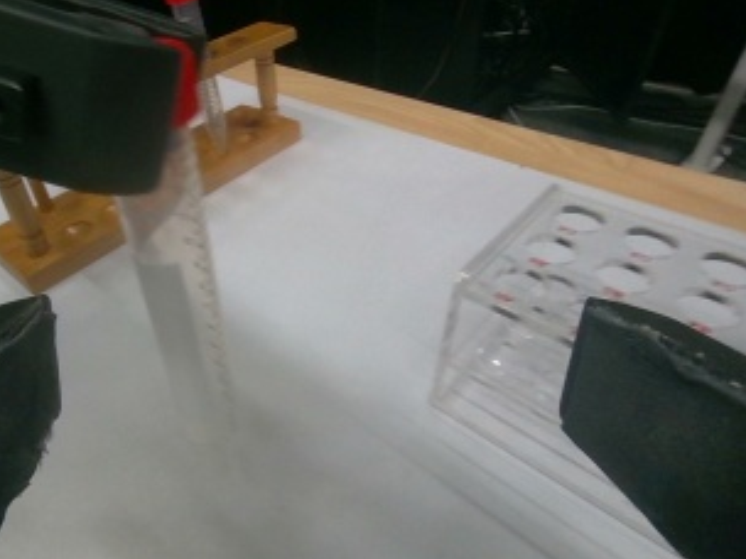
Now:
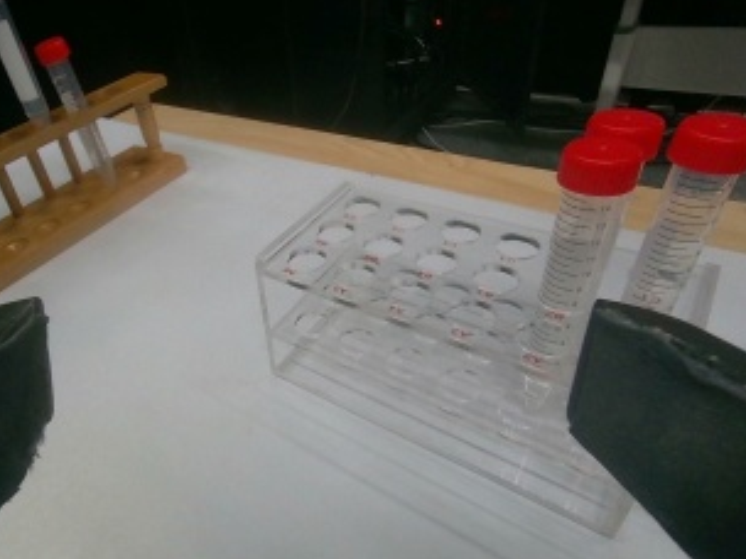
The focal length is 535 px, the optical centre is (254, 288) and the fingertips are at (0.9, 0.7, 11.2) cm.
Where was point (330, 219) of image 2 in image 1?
[537, 230]
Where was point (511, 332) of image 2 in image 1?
out of view
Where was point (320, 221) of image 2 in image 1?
[526, 233]
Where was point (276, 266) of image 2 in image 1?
[481, 287]
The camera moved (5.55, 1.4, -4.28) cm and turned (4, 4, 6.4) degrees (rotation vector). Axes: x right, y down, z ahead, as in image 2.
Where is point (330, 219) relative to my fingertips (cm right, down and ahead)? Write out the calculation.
Same point in image 1: (537, 230)
Lens distortion: small
Without the rotation = (537, 230) rotated by (-4, -4, -6.4) degrees = (483, 241)
Disparity in x = 483 - 330 = 153 px
Pixels from centre = 483 - 254 = 229 px
Depth = (focal length * move right - pixels from centre * move ahead) / disparity = (535 * 5.55 - 229 * (-4.28)) / 153 = (2969.25 - (-980.12)) / 153 = 3949.37 / 153 = 25.8 cm
Right of the camera = (x - centre x) * depth / focal length = (330 - 254) * 25.8 / 535 = 3.7 cm
Down from the camera = (y - centre y) * depth / focal length = (219 - 288) * 25.8 / 535 = -3.3 cm
From the fingertips = (right, down, depth) - fingertips = (3.7, -3.3, 25.8) - (0.9, 0.7, 11.2) = (2.8, -4.0, 14.6) cm
Between the fingers? no
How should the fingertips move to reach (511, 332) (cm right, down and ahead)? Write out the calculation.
Same point in image 1: out of view, so can't triangulate
Depth: about 18.5 cm
Right of the camera = (x - centre x) * depth / focal length = (511 - 254) * 18.5 / 535 = 8.9 cm
Down from the camera = (y - centre y) * depth / focal length = (332 - 288) * 18.5 / 535 = 1.5 cm
From the fingertips = (right, down, depth) - fingertips = (8.9, 1.5, 18.5) - (0.9, 0.7, 11.2) = (8.0, 0.8, 7.3) cm
Between the fingers? no
